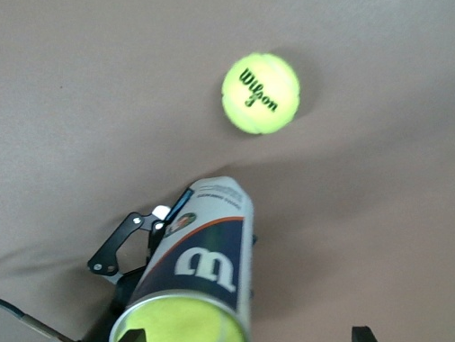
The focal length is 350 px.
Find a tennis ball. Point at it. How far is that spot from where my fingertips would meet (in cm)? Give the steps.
Where the fingertips would meet: at (249, 333), depth ≈ 16.4 cm
Tennis ball: at (262, 88), depth ≈ 28.4 cm
Ahead = object depth - fingertip depth = 28.4 - 16.4 = 12.0 cm
Right of the fingertips ≈ 0.2 cm
Down from the fingertips ≈ -15.6 cm
Total distance = sqrt(ahead^2 + right^2 + down^2) = sqrt(12.0^2 + 0.2^2 + (-15.6)^2) = 19.7 cm
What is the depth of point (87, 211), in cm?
37.8
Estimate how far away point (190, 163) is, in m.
0.363
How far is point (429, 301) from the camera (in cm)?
43.7
